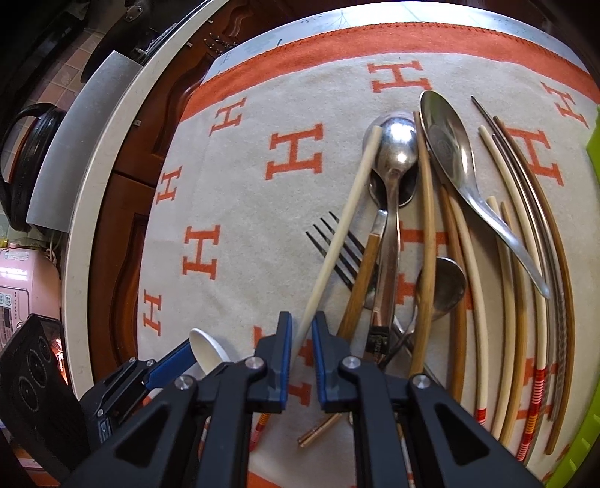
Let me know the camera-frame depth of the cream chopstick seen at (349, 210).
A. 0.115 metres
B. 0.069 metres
A
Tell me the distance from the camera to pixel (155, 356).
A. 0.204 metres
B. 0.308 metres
A
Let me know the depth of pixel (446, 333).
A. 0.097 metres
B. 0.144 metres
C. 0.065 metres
A
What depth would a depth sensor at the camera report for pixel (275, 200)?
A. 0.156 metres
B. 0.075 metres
A
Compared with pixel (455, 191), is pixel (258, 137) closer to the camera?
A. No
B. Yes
A
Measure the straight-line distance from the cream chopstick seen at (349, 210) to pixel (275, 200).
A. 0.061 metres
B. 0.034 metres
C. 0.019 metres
A
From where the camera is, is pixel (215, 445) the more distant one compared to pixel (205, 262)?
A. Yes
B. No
B
